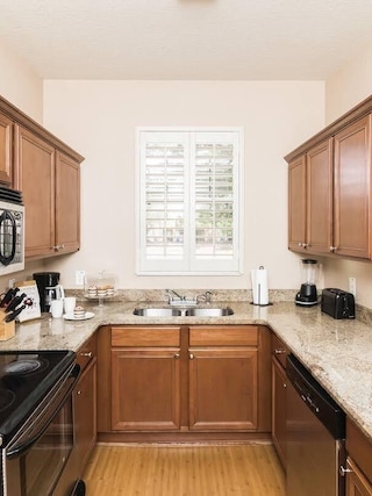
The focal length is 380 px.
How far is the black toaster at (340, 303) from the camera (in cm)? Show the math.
Edge pixels: (320, 303), (355, 303)
Actual span across the line of sight ≈ 23.7 cm
Span in pixels = 355 - 320 = 35 px
Depth = focal length × actual span / span in pixels = 380 × 23.7 / 35 = 257.3 cm
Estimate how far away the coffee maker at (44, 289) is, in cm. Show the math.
Edge pixels: (46, 271), (46, 312)
Actual span across the line of sight ≈ 30.8 cm
Span in pixels = 312 - 271 = 41 px
Depth = focal length × actual span / span in pixels = 380 × 30.8 / 41 = 285.5 cm
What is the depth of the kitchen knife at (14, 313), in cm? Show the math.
Edge pixels: (4, 320), (26, 307)
Actual span across the line of sight ≈ 13.8 cm
Span in pixels = √((26 - 4)² + (320 - 307)²) = 26 px
Depth = focal length × actual span / span in pixels = 380 × 13.8 / 26 = 201.7 cm
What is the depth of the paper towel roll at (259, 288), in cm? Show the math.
Edge pixels: (259, 266), (261, 305)
Actual span across the line of sight ≈ 31.9 cm
Span in pixels = √((261 - 259)² + (305 - 266)²) = 39 px
Depth = focal length × actual span / span in pixels = 380 × 31.9 / 39 = 310.8 cm
